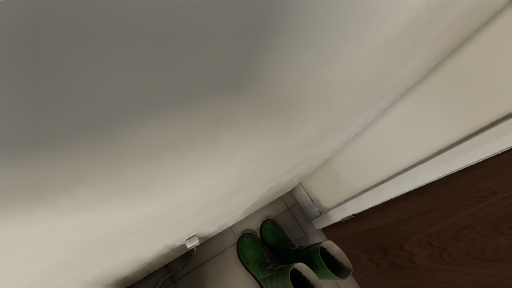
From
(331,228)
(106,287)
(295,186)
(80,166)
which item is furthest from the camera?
(295,186)

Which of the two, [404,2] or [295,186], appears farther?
[295,186]

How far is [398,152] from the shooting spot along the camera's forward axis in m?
0.740

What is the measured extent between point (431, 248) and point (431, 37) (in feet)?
2.255

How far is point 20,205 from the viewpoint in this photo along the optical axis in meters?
0.169

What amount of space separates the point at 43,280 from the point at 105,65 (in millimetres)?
371

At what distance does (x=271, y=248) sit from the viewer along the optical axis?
1105 millimetres

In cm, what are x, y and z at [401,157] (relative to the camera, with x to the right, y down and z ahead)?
(43.8, 4.1, 73.7)

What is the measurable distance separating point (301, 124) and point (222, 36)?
25.7cm

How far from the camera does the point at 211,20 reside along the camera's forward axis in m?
0.128

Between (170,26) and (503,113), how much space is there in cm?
68.9

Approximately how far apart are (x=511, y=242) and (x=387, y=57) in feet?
2.010

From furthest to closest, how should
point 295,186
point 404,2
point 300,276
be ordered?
point 295,186
point 300,276
point 404,2

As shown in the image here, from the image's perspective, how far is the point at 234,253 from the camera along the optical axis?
1.070 m

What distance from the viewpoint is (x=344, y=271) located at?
2.707ft

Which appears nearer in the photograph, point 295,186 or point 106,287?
point 106,287

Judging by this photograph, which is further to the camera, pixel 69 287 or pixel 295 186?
pixel 295 186

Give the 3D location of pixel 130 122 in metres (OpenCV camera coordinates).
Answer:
(-0.082, -0.014, 0.159)

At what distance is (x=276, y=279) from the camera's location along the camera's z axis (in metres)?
0.843

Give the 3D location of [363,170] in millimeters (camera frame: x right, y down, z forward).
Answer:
(383, 94, 872)

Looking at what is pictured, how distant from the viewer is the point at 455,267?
72.4 centimetres

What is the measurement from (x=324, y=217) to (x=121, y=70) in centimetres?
115.0

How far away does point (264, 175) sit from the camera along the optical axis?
22.07 inches
